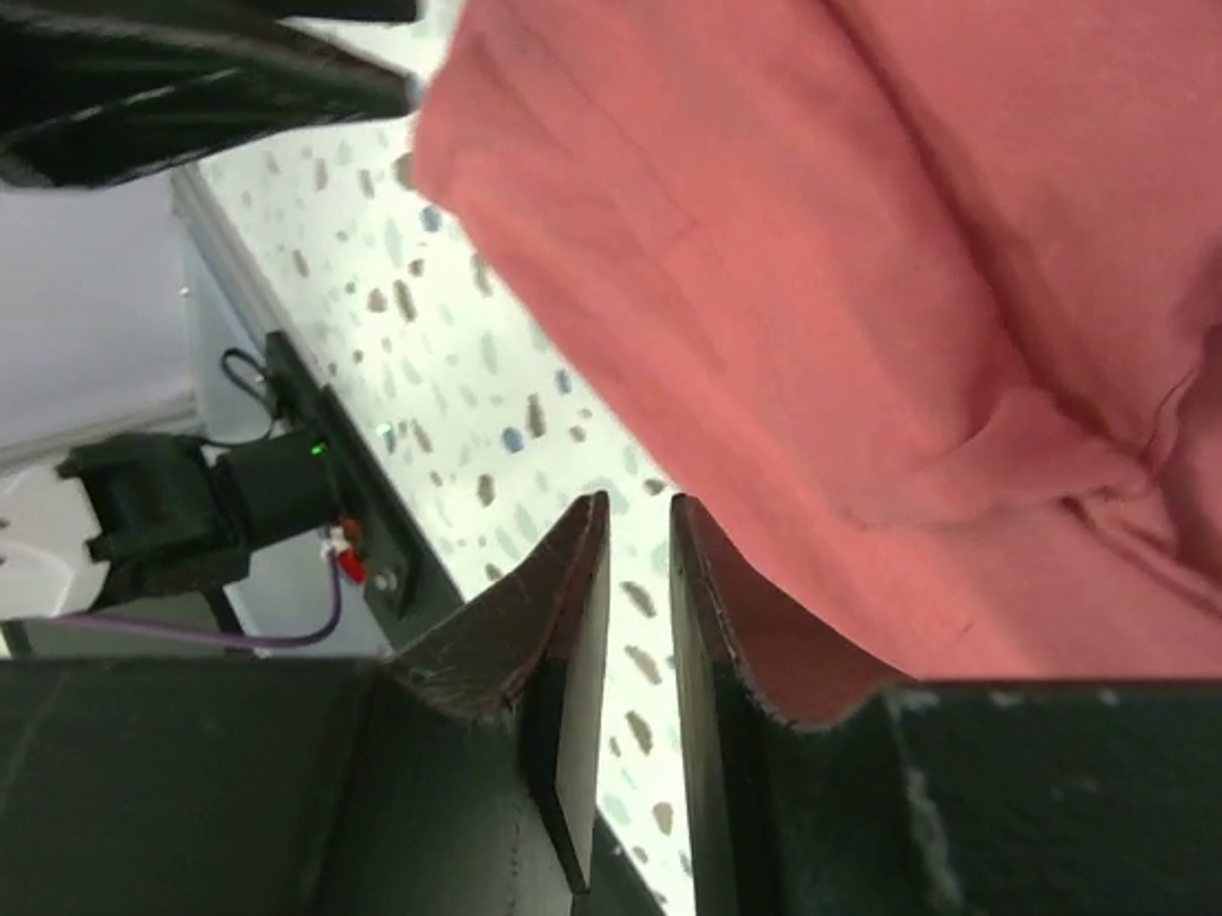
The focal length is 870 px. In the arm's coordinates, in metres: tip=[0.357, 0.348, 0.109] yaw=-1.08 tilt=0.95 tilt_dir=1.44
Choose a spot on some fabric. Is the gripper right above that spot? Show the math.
Fabric: pixel (908, 188)
Spot straight below the gripper: (868, 416)
Error right in the picture ≈ -0.003 m
Error up in the picture ≈ 0.048 m
Picture right, in the arm's axes = (cos(yaw), sin(yaw)) = (cos(-1.08), sin(-1.08)) = (0.471, -0.882)
Picture up, in the arm's axes = (-sin(yaw), cos(yaw)) = (0.882, 0.471)
Move = error right × picture right + error up × picture up = -0.003 × (0.471, -0.882) + 0.048 × (0.882, 0.471) = (0.041, 0.025) m
Target = tip + move = (0.357, 0.348) + (0.041, 0.025) = (0.398, 0.373) m
Length of the move = √(0.041² + 0.025²) = 0.048 m
Lined up (within 0.02 m)? 0.048 ≥ 0.02, so no
